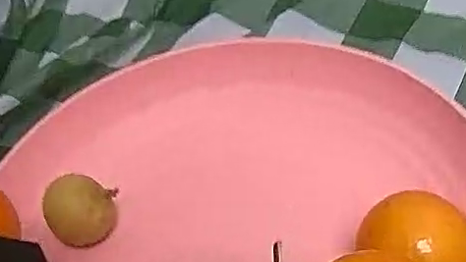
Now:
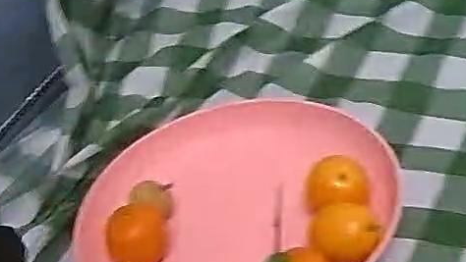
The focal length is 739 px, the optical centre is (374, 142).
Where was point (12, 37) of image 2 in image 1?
out of view
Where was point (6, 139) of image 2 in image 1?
out of view
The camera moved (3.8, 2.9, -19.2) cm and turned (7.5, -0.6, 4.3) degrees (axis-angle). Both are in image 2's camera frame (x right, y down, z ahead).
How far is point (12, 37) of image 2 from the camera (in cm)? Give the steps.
Same point in image 1: out of view, so can't triangulate
Depth ≈ 51.2 cm
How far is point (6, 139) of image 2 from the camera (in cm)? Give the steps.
Same point in image 1: out of view, so can't triangulate
Depth ≈ 51.6 cm
